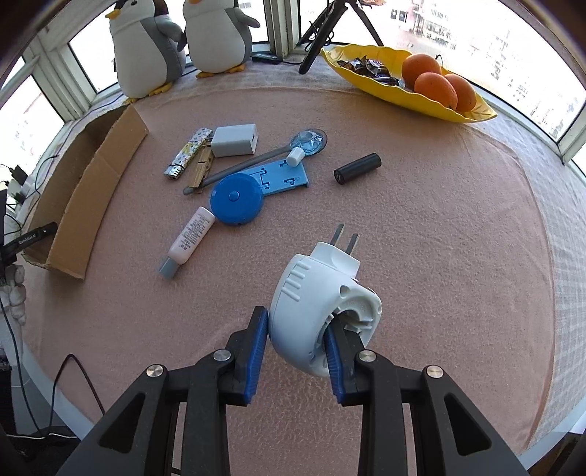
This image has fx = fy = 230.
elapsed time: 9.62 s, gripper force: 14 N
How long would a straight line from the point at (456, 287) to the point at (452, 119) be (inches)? approx. 10 inches
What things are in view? There are two penguin figures, a yellow bowl with orange fruit, a cardboard box, a glue stick, a blue round object, a white plug-like object, a black cylinder and other small items on a table.
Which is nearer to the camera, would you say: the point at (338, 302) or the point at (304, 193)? the point at (338, 302)
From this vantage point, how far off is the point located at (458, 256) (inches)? approx. 7 inches
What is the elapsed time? The elapsed time is 9.62 s.
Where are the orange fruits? In the yellow bowl
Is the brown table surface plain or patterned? The brown surface is mostly plain, with no bold pattern.
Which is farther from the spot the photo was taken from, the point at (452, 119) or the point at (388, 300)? the point at (452, 119)
